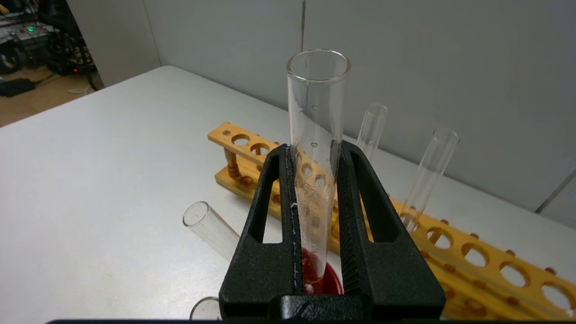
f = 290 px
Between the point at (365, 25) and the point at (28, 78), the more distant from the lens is the point at (28, 78).
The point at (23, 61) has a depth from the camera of 229.0 cm.
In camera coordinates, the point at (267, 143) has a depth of 35.0 cm.
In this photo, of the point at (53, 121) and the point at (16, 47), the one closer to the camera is the point at (53, 121).
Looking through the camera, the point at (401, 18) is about 36.7 cm away.
